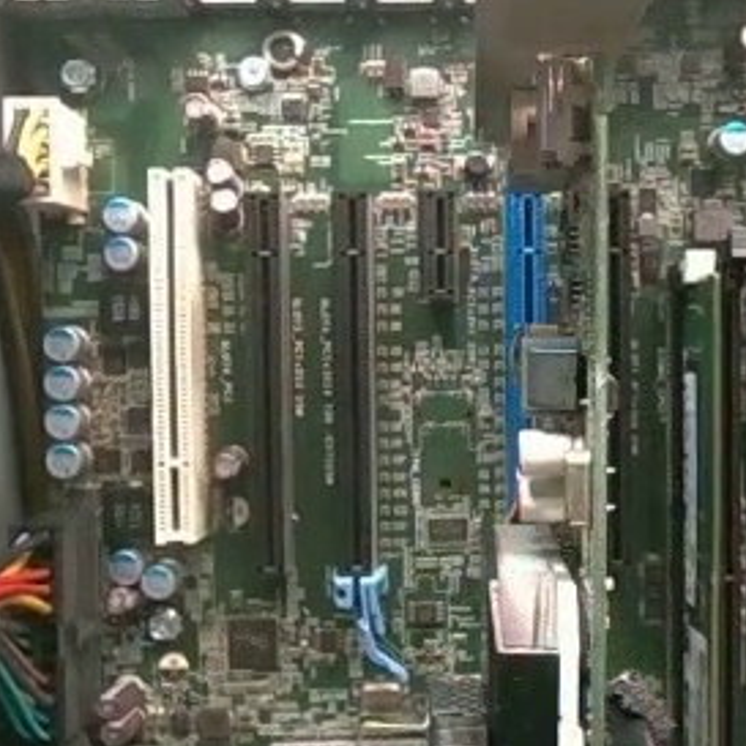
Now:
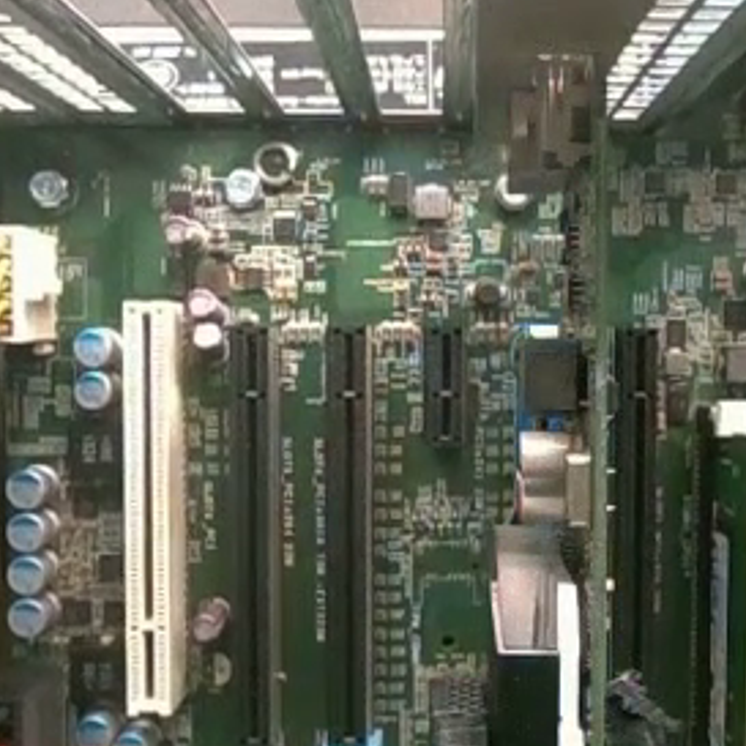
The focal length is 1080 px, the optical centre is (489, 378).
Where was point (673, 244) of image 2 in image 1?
[644, 120]
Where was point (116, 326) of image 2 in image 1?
[141, 197]
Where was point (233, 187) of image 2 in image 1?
[245, 72]
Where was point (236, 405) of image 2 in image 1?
[251, 267]
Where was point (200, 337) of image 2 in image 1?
[218, 202]
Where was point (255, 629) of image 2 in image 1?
[270, 471]
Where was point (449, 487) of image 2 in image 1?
[444, 342]
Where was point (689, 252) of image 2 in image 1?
[659, 127]
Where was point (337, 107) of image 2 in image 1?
out of view
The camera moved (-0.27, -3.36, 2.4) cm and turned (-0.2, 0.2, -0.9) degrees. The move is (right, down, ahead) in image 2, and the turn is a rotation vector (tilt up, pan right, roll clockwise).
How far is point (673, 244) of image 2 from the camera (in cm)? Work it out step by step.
Match in image 1: (644, 120)
Lens distortion: small
Without the rotation = (644, 120) rotated by (0.2, -0.2, 0.9) degrees = (644, 119)
Shift in y = 119 − 244 = -125 px
Pixels from centre = 119 − 378 = -259 px
Depth = (focal length × move down − pixels from centre × move ahead) / shift = (1080 × (-3.36) − (-259) × 2.4) / (-125) = (-3628.8 − (-621.6)) / (-125) = -3007.2 / (-125) = 24.1 cm
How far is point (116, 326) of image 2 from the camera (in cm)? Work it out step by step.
Match in image 1: (141, 197)
Lens distortion: small
Without the rotation = (141, 197) rotated by (0.2, -0.2, 0.9) degrees = (140, 187)
Shift in y = 187 − 326 = -139 px
Pixels from centre = 187 − 378 = -191 px
Depth = (focal length × move down − pixels from centre × move ahead) / shift = (1080 × (-3.36) − (-191) × 2.4) / (-139) = (-3628.8 − (-458.4)) / (-139) = -3170.4 / (-139) = 22.8 cm
